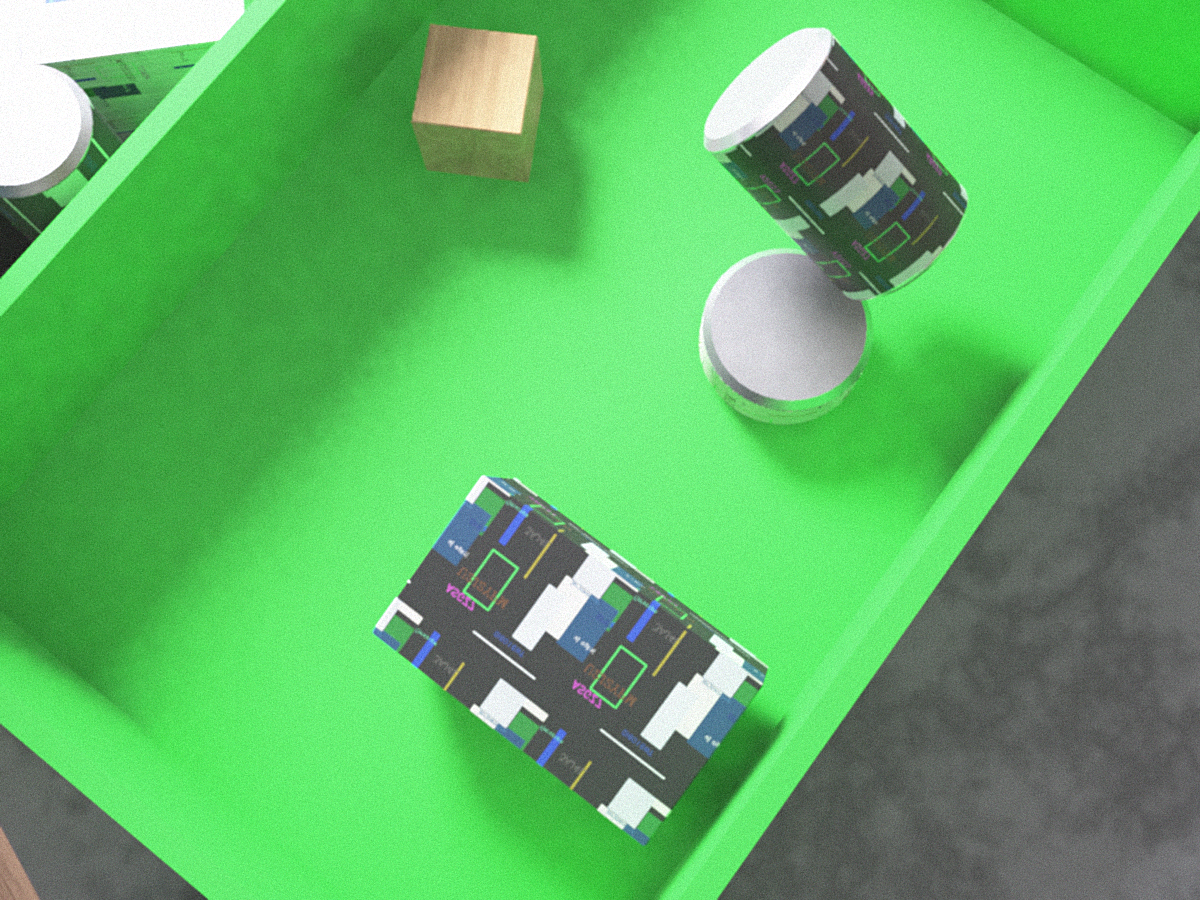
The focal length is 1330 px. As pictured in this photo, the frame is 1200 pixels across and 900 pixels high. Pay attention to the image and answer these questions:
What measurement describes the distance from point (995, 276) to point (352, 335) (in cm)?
33.9

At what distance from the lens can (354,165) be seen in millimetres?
721

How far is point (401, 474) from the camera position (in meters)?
0.68

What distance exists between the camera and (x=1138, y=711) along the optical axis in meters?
0.65

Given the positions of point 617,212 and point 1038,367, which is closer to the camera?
point 1038,367

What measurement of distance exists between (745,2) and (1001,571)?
13.38 inches

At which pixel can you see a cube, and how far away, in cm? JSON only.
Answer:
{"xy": [478, 102], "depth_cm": 66.7}

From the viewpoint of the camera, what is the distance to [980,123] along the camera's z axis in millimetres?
721

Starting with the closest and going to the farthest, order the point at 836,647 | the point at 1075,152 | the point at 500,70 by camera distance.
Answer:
the point at 836,647
the point at 500,70
the point at 1075,152

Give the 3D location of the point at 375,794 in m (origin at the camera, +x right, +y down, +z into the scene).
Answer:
(-0.108, 0.166, 0.642)

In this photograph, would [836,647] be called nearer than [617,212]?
Yes

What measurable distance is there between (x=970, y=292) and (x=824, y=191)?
0.15m

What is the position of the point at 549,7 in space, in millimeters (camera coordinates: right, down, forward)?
(-28, -246, 742)

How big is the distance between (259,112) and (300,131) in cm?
4.6

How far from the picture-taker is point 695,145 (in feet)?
2.36

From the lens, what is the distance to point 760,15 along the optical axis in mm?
739

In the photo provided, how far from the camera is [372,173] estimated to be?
71.9cm

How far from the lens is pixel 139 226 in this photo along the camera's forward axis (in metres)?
0.63
